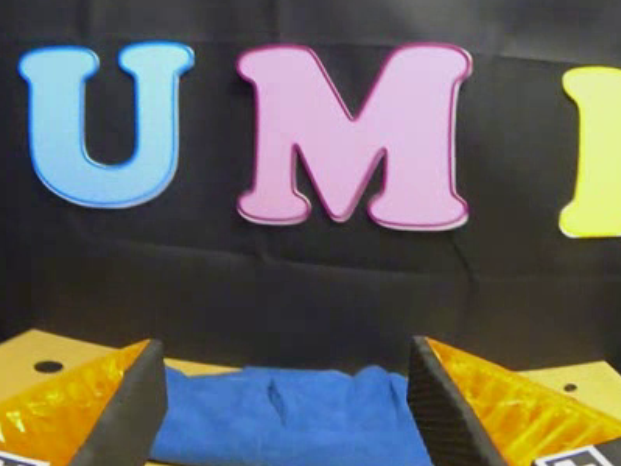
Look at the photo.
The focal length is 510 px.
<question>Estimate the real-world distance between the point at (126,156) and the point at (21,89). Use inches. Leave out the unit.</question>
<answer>10</answer>
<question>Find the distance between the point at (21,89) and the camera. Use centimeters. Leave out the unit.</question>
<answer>77</answer>
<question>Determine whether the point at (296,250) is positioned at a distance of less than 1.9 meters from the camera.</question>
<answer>Yes</answer>
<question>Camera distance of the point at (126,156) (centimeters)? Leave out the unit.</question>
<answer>79</answer>
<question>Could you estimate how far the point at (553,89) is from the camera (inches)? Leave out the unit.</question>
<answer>28</answer>
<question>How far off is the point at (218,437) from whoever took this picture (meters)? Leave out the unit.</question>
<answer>0.60</answer>
